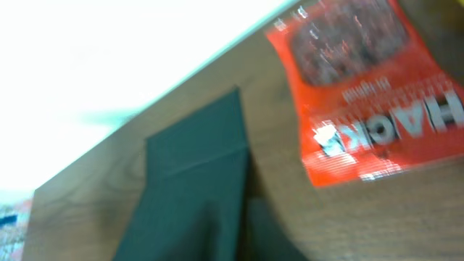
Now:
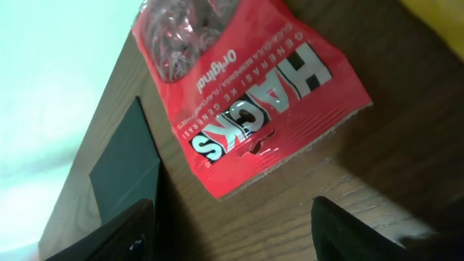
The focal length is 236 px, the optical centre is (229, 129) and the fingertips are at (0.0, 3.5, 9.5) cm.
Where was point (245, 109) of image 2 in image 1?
[382, 123]
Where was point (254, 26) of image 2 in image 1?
[410, 67]
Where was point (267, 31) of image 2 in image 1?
[421, 73]
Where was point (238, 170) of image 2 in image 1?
[353, 167]
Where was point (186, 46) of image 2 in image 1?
[338, 63]
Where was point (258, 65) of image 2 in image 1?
[407, 94]
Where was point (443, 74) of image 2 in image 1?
out of view
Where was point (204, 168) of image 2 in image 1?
[315, 158]
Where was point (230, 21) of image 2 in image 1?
[388, 58]
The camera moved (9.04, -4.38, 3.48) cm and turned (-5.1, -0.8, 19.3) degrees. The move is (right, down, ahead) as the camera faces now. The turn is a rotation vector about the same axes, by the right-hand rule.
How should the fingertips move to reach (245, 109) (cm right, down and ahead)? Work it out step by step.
In image 1: (382, 123)
Lens distortion: small
With the camera's turn undone = (382, 123) rotated by (5.1, 0.8, -19.3) degrees = (375, 50)
Parallax in x = 375 - 245 = 130 px
Pixels from centre = 375 - 229 = 146 px
Depth = (focal length * move right - pixels from centre * move ahead) / parallax = (236 * 9.04 - 146 * 3.48) / 130 = (2133.44 - 508.08) / 130 = 1625.36 / 130 = 12.5 cm
Right of the camera = (x - centre x) * depth / focal length = (245 - 229) * 12.5 / 236 = 0.8 cm
Down from the camera = (y - centre y) * depth / focal length = (109 - 129) * 12.5 / 236 = -1.1 cm
From the fingertips = (right, down, depth) - fingertips = (0.8, -1.1, 12.5) - (0.0, 3.5, 9.5) = (0.8, -4.6, 3.0) cm
Between the fingers? no
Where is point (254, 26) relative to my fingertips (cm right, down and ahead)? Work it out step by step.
In image 1: (410, 67)
Lens distortion: small
With the camera's turn undone = (410, 67) rotated by (5.1, 0.8, -19.3) degrees = (387, -17)
Parallax in x = 387 - 254 = 133 px
Pixels from centre = 387 - 229 = 158 px
Depth = (focal length * move right - pixels from centre * move ahead) / parallax = (236 * 9.04 - 158 * 3.48) / 133 = (2133.44 - 549.84) / 133 = 1583.6 / 133 = 11.9 cm
Right of the camera = (x - centre x) * depth / focal length = (254 - 229) * 11.9 / 236 = 1.3 cm
Down from the camera = (y - centre y) * depth / focal length = (26 - 129) * 11.9 / 236 = -5.2 cm
From the fingertips = (right, down, depth) - fingertips = (1.3, -5.2, 11.9) - (0.0, 3.5, 9.5) = (1.3, -8.7, 2.4) cm
Between the fingers? no
